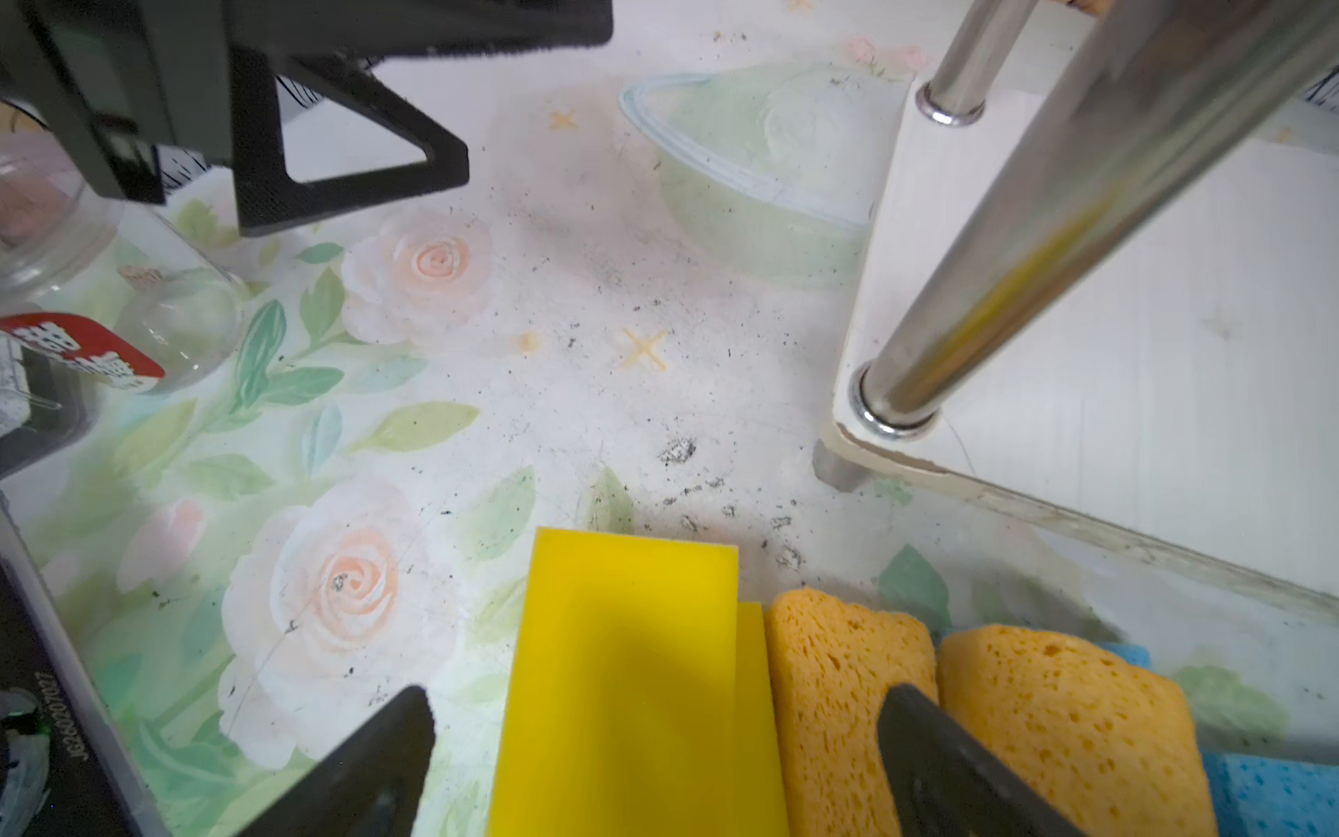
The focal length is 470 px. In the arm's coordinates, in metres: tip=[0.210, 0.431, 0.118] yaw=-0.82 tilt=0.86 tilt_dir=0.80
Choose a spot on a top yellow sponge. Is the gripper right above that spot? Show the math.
Top yellow sponge: at (623, 689)
Spot straight below the gripper: (660, 690)
Error right in the image ≈ -0.012 m
Error up in the image ≈ 0.000 m
Image right, in the arm's axes = (cos(yaw), sin(yaw)) = (cos(-0.82), sin(-0.82)) = (0.682, -0.731)
Image up, in the arm's axes = (-sin(yaw), cos(yaw)) = (0.731, 0.682)
Move = error right × image right + error up × image up = -0.012 × (0.682, -0.731) + 0.000 × (0.731, 0.682) = (-0.008, 0.009) m
Goal = tip + move = (0.210, 0.431) + (-0.008, 0.009) = (0.202, 0.440) m
Distance to move = √((-0.008)² + 0.009²) = 0.012 m
Lined up (within 0.02 m)? 0.012 < 0.02, so yes
